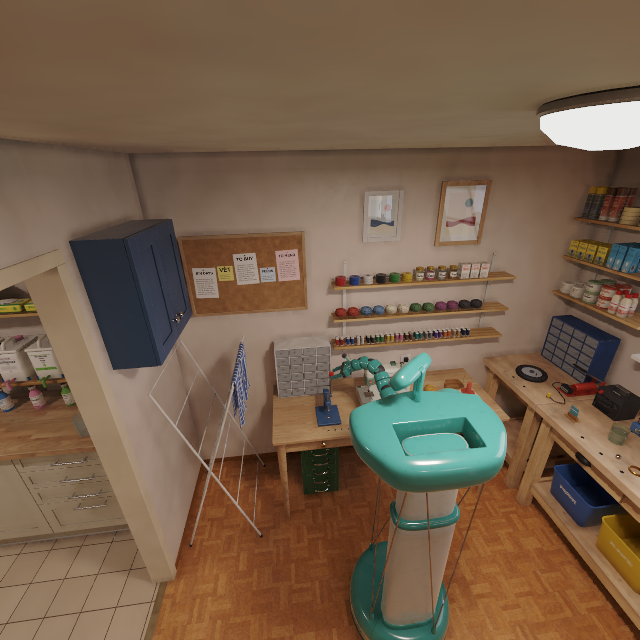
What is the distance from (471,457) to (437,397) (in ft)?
1.015

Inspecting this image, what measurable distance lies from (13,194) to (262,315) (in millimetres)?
1468

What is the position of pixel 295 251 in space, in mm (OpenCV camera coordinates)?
(-163, -456, 2147)

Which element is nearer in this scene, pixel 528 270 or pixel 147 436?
pixel 147 436

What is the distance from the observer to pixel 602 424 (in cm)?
197.3

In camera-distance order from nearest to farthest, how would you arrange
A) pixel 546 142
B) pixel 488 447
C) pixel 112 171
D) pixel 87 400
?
pixel 488 447, pixel 87 400, pixel 112 171, pixel 546 142

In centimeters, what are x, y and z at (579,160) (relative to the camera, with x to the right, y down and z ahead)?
(171.8, -105.6, 213.6)

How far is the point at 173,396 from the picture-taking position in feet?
7.402

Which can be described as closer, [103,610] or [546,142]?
[546,142]

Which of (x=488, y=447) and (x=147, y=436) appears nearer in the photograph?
(x=488, y=447)

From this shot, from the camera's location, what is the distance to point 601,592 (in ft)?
6.332

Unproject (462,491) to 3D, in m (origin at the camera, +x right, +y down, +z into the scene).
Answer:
(1.127, 1.356, 2.550)

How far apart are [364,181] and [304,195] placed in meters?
0.389

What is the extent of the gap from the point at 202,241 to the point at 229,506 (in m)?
1.981

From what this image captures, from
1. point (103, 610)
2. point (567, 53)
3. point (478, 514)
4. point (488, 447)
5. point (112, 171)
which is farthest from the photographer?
point (478, 514)

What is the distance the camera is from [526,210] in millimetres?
2235

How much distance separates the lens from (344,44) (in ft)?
1.035

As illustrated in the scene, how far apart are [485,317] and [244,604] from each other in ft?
8.328

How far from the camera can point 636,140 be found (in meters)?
0.581

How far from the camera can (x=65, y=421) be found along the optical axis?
2061mm

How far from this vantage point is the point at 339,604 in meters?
1.905

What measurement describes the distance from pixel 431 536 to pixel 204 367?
71.70 inches

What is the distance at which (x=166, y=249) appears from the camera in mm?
1726
